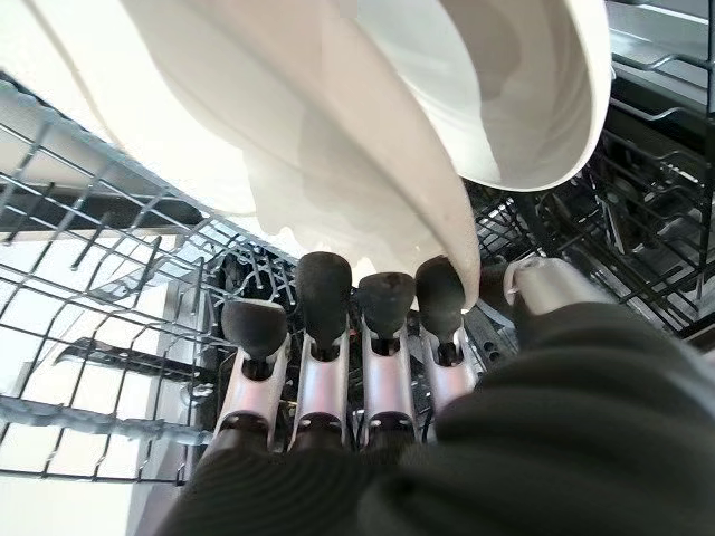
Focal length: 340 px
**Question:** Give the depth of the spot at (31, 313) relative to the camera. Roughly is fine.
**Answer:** 31 centimeters

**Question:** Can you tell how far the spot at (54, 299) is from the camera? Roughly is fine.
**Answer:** 33 centimeters

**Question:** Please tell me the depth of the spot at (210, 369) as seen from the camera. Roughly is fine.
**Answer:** 43 centimeters

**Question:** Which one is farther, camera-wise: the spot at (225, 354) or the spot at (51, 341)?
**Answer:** The spot at (225, 354)

